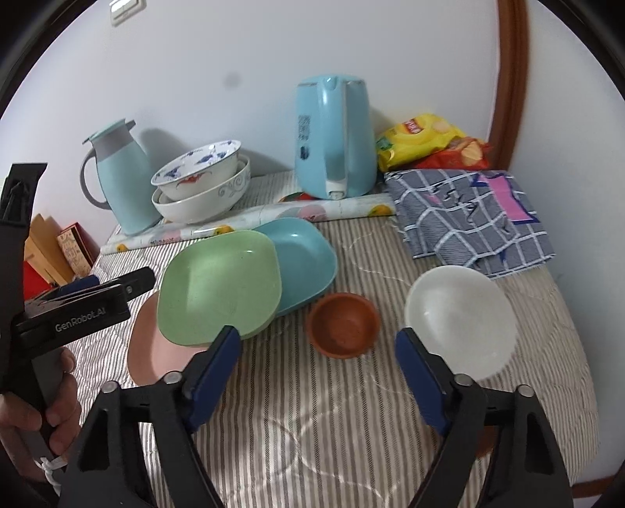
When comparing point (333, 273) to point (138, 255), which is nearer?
point (333, 273)

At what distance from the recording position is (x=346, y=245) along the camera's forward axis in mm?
337

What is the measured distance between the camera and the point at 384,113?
417mm

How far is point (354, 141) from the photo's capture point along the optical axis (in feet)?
1.07

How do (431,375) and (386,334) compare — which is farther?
(386,334)

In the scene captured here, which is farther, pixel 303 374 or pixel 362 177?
pixel 362 177

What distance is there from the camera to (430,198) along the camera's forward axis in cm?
30.3

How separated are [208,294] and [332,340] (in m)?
0.15

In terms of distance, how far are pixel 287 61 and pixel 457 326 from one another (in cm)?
50.7

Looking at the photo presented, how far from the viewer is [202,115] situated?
385mm

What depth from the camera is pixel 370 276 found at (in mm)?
300

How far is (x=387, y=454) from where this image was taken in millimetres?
167

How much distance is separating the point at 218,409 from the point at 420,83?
0.64 m

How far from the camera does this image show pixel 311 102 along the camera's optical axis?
291mm

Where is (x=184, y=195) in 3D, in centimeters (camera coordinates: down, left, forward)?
(-11.5, 21.3, 33.3)

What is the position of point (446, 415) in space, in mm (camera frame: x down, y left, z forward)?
(48, -42, 59)

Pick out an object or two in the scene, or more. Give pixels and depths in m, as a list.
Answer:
- brown bowl (343,325): 0.250 m

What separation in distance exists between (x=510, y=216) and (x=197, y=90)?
616 mm
